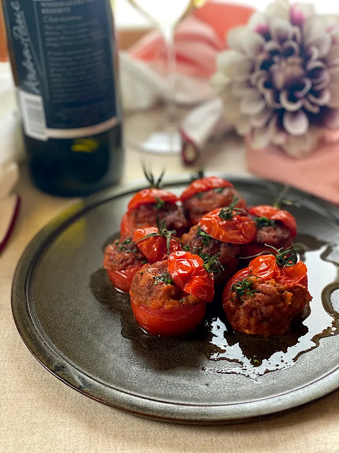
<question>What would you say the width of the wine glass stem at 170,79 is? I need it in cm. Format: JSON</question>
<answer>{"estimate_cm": 0.8}</answer>
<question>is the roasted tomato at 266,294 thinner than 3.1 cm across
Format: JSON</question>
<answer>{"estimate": false}</answer>
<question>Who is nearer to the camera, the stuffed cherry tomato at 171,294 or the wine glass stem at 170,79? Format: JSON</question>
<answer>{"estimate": "stuffed cherry tomato"}</answer>
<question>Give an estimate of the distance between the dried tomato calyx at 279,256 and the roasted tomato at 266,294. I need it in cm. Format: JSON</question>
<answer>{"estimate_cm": 2.8}</answer>
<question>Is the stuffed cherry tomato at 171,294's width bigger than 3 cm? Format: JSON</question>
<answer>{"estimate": true}</answer>
